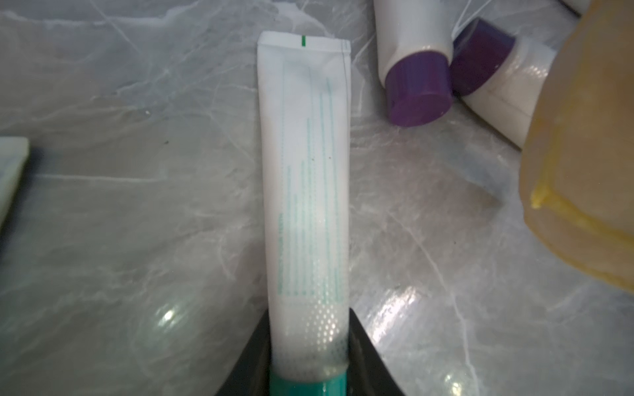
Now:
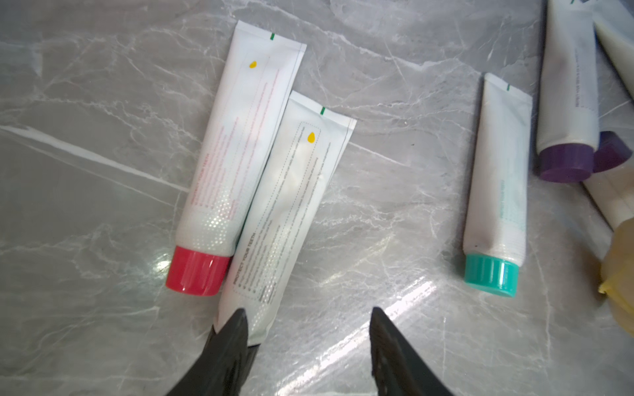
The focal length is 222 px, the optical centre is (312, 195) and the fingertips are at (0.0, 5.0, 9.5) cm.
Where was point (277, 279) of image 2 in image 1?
out of view
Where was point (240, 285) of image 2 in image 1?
out of view
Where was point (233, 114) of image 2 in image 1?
out of view
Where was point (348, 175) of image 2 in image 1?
[48, 229]
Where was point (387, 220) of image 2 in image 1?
[136, 282]
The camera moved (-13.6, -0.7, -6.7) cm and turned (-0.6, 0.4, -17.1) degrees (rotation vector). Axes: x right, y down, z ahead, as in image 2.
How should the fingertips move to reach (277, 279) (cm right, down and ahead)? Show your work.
Match in image 1: out of view, so can't triangulate
Depth ~ 13.0 cm
Right of the camera ~ -2.0 cm
Down from the camera ~ 4.6 cm
From the fingertips = (right, down, depth) - fingertips = (-2.0, 4.6, 13.0) - (0.0, 5.0, 9.5) = (-2.0, -0.4, 3.5) cm
Between the fingers? no
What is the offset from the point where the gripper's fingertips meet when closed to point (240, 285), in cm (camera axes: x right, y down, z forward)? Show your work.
Match in image 1: out of view, so can't triangulate
Depth ~ 12.5 cm
Right of the camera ~ -4.1 cm
Down from the camera ~ 4.8 cm
From the fingertips = (right, down, depth) - fingertips = (-4.1, 4.8, 12.5) - (0.0, 5.0, 9.5) = (-4.1, -0.2, 3.0) cm
Between the fingers? no
